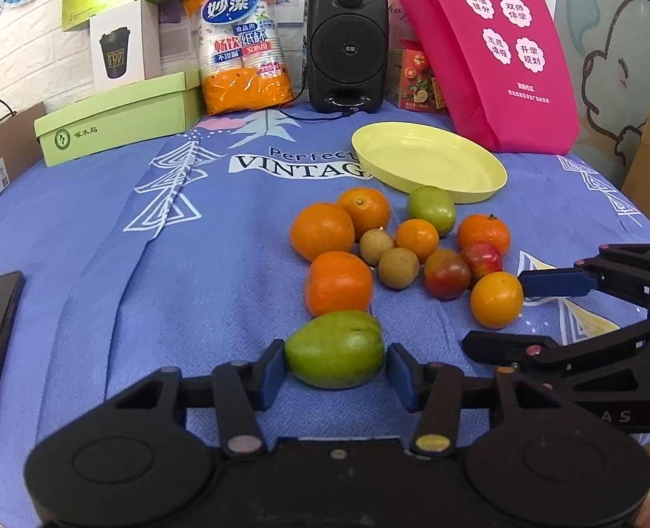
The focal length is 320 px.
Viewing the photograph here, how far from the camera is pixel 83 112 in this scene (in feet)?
1.118

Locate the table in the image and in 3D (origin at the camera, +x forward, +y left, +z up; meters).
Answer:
[87, 229], at (0.240, 0.223, 0.034)

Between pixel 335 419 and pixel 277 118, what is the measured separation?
43.1 centimetres

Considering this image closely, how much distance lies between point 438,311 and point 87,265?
0.255 m

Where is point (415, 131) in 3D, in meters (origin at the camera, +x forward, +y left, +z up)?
(0.401, -0.121, 0.181)

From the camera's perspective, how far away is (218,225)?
0.802 ft

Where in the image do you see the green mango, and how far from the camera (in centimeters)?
(334,349), 13.5 centimeters

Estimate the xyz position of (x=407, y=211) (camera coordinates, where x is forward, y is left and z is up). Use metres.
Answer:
(0.249, -0.065, 0.042)

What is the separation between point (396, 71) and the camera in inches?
18.89

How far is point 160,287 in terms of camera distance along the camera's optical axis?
19.1 centimetres

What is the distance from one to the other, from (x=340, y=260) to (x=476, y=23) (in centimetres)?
49.4

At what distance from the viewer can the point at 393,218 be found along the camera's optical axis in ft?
0.853

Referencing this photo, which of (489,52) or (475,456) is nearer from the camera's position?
(475,456)

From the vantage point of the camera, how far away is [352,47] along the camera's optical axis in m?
0.407

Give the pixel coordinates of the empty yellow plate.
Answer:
(477, 184)

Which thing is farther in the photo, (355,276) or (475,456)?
(355,276)

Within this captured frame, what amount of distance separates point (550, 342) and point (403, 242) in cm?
11.6

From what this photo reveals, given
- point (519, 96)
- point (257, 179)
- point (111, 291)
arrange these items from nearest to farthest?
1. point (111, 291)
2. point (257, 179)
3. point (519, 96)

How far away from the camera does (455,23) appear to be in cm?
35.1

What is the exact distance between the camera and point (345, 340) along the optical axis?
13.6cm
